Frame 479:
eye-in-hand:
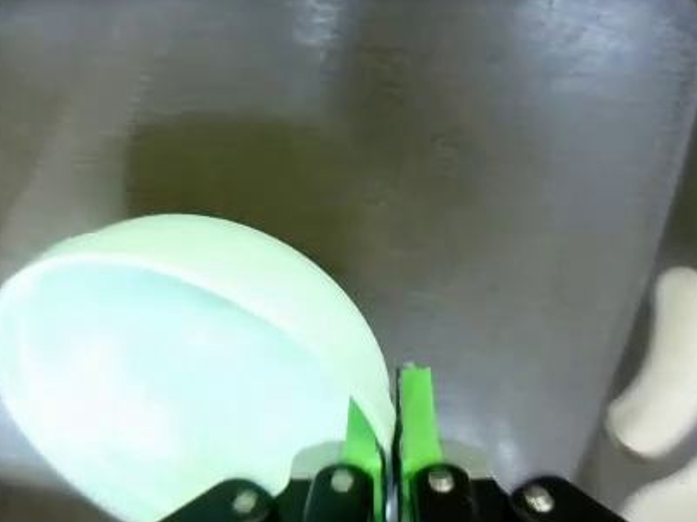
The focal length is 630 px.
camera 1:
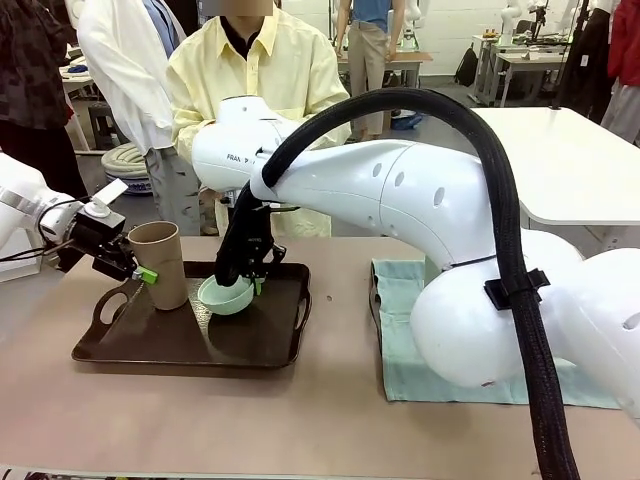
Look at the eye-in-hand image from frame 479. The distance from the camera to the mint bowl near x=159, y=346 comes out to 17.1 cm.
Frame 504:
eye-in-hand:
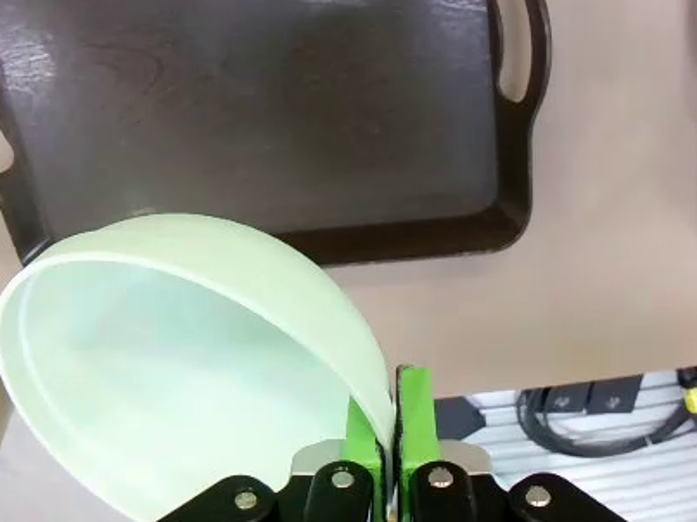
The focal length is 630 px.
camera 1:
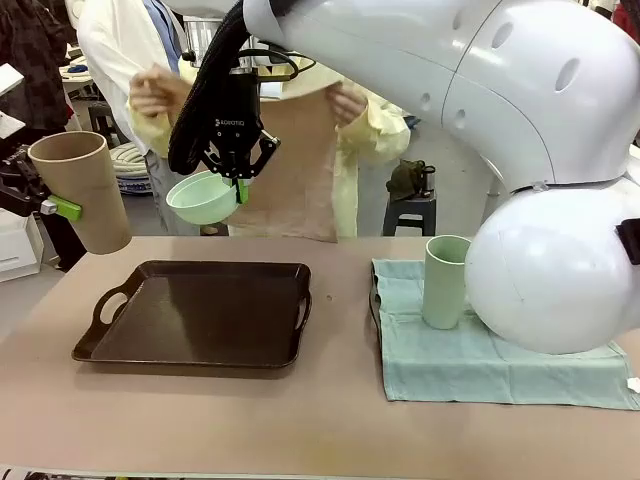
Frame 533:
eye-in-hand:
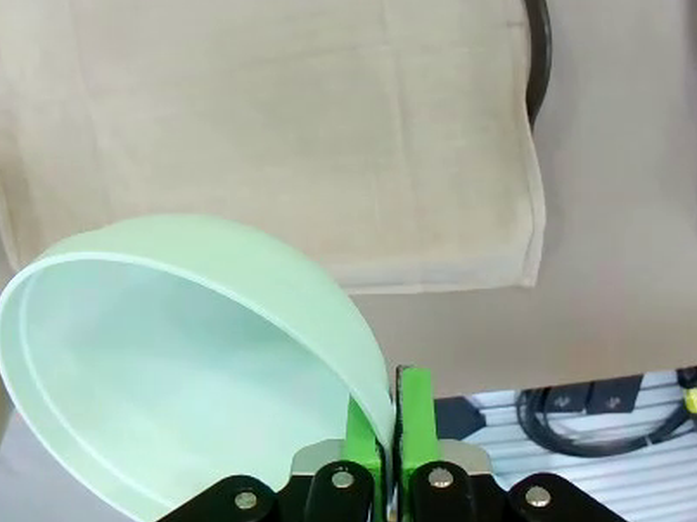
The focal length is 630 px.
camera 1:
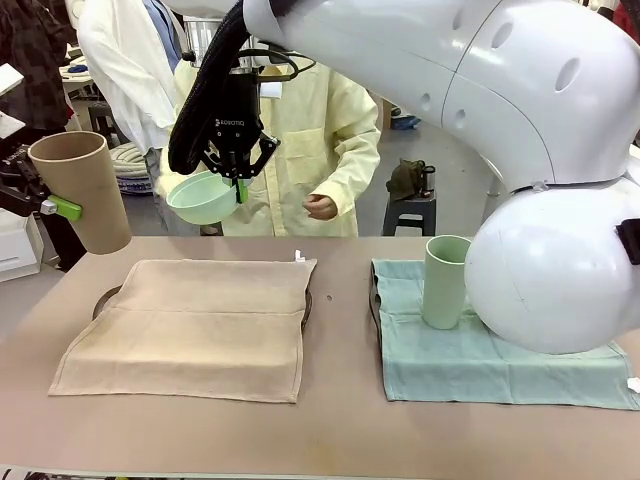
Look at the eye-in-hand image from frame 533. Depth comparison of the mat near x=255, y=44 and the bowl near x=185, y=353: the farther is the mat.
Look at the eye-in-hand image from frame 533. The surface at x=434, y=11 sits 36.5 cm from the camera.
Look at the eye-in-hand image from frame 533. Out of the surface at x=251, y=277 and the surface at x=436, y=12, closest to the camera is the surface at x=251, y=277.
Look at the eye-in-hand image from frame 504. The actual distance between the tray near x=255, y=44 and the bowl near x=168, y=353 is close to 27.2 cm.
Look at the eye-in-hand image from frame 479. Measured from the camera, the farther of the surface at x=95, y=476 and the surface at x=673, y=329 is the surface at x=673, y=329.
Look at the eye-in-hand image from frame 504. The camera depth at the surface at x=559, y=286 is 46.4 cm.
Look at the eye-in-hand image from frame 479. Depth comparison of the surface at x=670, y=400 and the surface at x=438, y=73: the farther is the surface at x=670, y=400.
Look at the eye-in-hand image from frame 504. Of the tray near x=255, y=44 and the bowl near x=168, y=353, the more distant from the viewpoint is the tray.
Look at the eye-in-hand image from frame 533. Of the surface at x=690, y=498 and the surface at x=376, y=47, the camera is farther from the surface at x=690, y=498.
